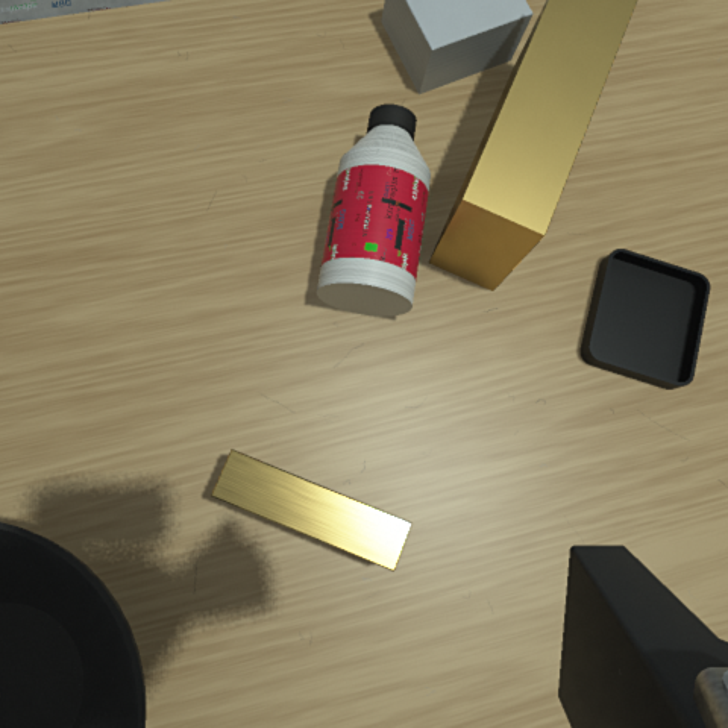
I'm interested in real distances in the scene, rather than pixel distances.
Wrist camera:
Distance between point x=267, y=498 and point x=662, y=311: 11.1 inches
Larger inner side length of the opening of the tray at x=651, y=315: 2.9 inches
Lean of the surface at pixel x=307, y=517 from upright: 90°
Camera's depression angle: 77°
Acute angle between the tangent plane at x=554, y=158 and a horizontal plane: 0°
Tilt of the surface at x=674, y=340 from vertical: 90°
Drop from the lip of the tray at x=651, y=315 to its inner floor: 0.5 inches
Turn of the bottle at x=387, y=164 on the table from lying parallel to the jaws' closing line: 81°
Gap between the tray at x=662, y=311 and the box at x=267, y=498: 6.1 inches
